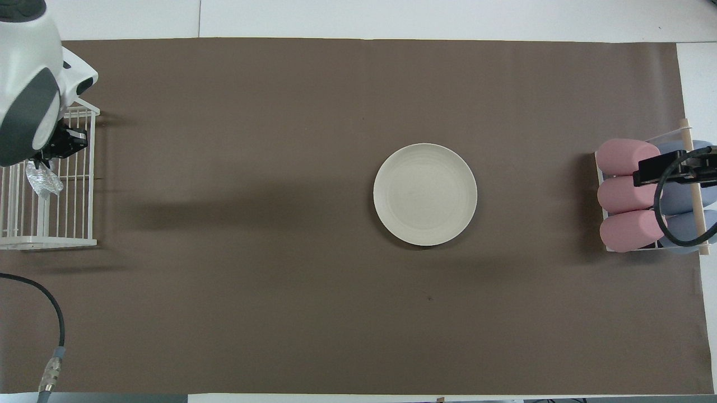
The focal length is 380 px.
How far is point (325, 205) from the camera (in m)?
0.855
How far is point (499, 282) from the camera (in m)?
0.840
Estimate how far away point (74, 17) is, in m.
0.920
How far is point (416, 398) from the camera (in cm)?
81.1
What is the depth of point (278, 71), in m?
0.892
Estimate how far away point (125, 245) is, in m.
0.843
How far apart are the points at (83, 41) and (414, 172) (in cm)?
84.3
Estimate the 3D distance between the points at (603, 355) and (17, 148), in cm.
103.0
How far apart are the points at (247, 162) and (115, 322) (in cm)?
44.2
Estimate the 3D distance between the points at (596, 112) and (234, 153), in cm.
83.6
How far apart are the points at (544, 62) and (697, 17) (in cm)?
39.0
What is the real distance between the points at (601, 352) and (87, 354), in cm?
109.3
